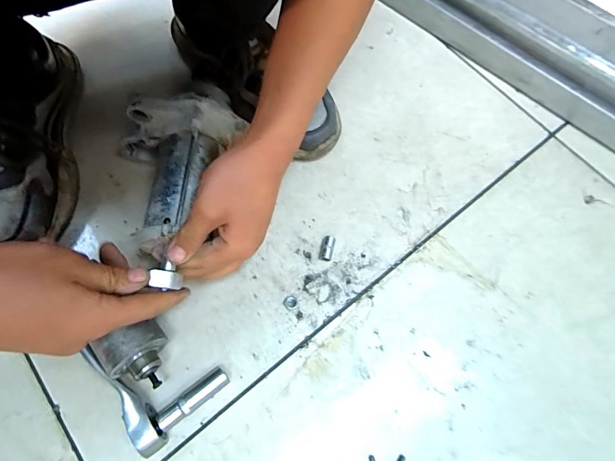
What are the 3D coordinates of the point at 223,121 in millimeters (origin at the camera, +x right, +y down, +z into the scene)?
(-85, -110, 361)

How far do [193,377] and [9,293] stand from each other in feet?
0.586

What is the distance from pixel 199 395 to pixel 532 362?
0.315 metres

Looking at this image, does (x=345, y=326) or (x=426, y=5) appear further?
(x=426, y=5)

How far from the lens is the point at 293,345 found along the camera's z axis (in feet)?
1.141

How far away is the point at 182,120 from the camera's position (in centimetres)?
34.7

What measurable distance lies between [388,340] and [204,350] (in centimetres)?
17.9

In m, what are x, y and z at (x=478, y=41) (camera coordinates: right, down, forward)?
(0.225, -0.248, 0.465)

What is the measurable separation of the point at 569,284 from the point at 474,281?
4.03 inches

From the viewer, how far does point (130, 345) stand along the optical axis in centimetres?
29.6

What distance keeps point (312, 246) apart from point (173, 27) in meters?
0.347

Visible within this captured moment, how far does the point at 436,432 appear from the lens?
32.2 centimetres

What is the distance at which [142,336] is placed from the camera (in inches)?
11.92

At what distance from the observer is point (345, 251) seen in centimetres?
38.4

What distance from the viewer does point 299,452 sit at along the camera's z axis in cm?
31.3

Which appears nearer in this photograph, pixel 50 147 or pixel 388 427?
pixel 388 427

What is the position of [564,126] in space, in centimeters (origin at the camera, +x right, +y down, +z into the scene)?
(33.0, -13.4, 45.4)

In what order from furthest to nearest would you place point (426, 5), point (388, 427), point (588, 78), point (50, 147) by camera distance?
point (426, 5) > point (588, 78) > point (50, 147) > point (388, 427)

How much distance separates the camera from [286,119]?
27.4 cm

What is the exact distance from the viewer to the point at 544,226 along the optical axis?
405mm

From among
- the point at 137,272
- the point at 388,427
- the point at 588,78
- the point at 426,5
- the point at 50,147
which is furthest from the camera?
the point at 426,5

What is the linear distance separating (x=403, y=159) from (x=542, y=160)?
0.571 ft

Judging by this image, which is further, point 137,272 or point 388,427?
point 388,427
